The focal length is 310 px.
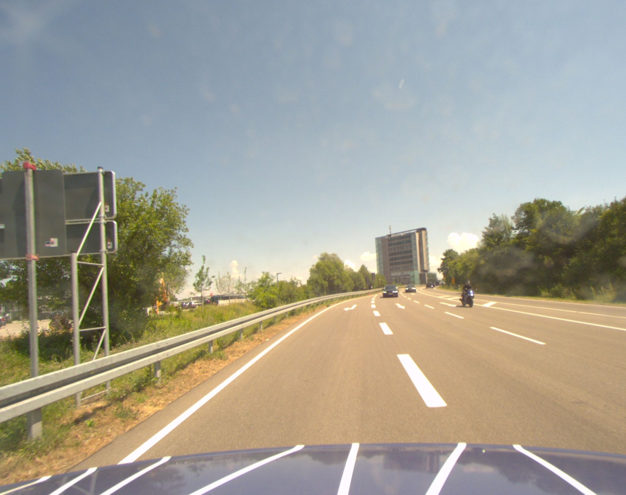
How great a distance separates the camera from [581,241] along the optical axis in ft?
77.5

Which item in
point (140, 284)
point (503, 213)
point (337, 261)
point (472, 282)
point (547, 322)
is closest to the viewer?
point (547, 322)

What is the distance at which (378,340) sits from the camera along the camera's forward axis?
29.4 feet

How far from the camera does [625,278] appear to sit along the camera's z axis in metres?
18.6

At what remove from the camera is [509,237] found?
115 ft

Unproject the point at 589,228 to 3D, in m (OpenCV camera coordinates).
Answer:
(22.42, -1.61, 22.92)

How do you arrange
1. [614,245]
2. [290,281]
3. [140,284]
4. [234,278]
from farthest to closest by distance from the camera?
[290,281] → [234,278] → [614,245] → [140,284]

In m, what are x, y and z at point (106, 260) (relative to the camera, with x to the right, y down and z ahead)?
(-3.11, 0.25, 5.36)

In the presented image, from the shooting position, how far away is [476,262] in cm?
4932

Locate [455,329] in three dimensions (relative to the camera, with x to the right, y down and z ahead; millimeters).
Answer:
(5032, 2860, 10221)

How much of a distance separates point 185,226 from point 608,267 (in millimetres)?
27561

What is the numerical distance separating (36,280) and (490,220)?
139 ft

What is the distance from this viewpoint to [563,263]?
2580 cm

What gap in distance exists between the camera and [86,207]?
5.52m

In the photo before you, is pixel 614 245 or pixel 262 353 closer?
pixel 262 353

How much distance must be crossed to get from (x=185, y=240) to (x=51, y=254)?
13340 mm

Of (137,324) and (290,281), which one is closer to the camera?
(137,324)

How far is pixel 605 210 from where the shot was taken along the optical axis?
22.4 m

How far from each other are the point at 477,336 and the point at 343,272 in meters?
59.0

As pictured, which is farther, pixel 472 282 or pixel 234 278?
pixel 472 282

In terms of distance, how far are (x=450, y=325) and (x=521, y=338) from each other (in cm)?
333

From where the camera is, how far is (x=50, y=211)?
3668mm

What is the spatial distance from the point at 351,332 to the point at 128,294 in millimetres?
11233
